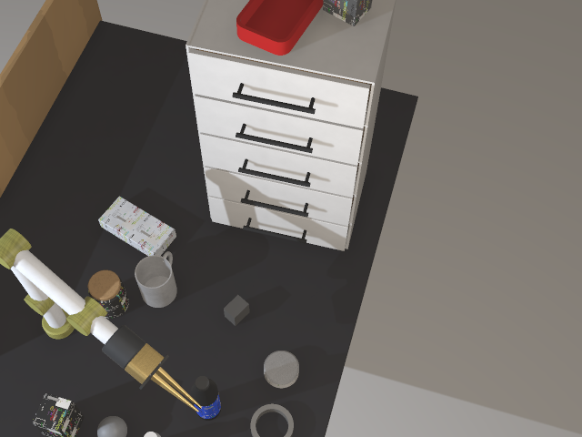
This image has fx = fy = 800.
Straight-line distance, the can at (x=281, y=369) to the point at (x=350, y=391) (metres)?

Looks like 1.00 metres.

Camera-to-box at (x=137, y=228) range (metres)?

Maybe 2.08 metres.

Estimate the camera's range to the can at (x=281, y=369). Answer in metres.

Approximately 1.90 metres.

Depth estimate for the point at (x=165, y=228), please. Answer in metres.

2.08 metres, roughly.

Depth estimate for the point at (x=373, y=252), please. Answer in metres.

Around 2.10 metres.

